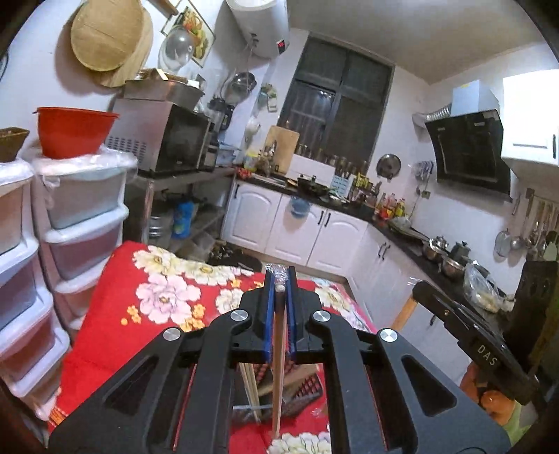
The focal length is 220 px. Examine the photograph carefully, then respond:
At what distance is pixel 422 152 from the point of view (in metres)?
1.93

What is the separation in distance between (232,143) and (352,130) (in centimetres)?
133.5

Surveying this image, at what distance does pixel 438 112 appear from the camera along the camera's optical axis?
1.42 m

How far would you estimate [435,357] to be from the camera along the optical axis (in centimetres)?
60.9

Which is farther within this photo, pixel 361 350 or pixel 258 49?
pixel 258 49

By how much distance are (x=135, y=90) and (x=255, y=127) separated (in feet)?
4.82

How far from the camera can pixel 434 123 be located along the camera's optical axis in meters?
1.29

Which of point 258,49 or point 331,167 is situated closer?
point 258,49

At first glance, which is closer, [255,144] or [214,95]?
[214,95]

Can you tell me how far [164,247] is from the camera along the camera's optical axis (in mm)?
840

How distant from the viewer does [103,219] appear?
46.5 centimetres

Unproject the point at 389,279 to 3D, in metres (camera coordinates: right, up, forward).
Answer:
(0.724, -0.373, 1.244)

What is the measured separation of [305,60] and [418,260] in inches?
95.57

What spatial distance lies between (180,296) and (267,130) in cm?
202.8

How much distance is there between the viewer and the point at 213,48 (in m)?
1.14

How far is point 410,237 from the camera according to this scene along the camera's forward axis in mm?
1310

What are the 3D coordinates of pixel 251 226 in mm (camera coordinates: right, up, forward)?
(-241, -34, 1882)

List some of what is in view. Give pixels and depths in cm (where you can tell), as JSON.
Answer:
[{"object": "wooden chopstick", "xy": [278, 377]}, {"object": "black mesh utensil basket", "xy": [300, 395]}, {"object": "red floral cloth", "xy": [115, 314], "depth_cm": 33.4}]
